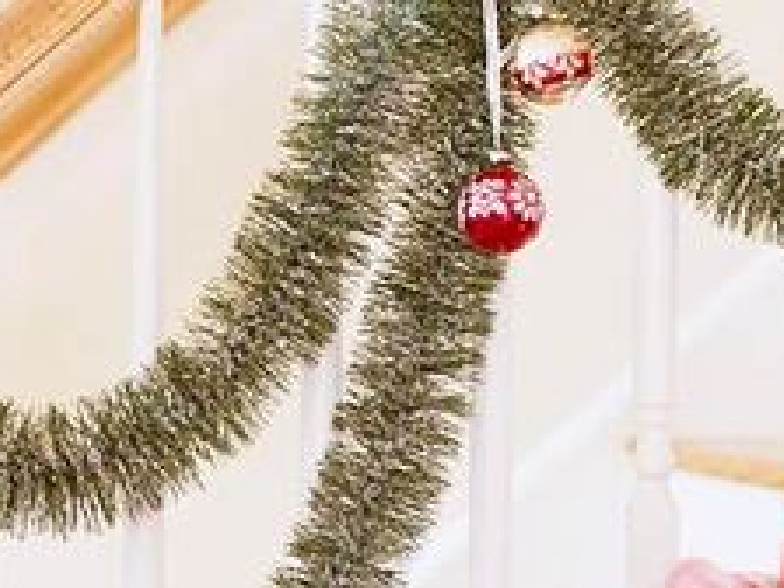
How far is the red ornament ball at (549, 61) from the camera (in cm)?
169.7
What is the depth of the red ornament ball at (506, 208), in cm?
170.6
